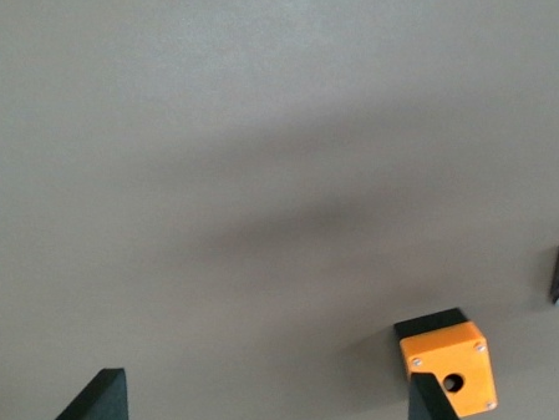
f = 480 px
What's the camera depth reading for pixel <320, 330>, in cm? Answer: 49.0
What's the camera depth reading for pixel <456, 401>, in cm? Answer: 44.0
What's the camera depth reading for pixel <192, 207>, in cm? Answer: 45.7
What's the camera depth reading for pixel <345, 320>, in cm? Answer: 48.7
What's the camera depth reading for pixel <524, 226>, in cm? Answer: 45.9
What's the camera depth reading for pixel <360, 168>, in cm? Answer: 44.5
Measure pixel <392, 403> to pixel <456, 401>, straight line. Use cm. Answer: 8.9
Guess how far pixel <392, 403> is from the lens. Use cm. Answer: 51.2
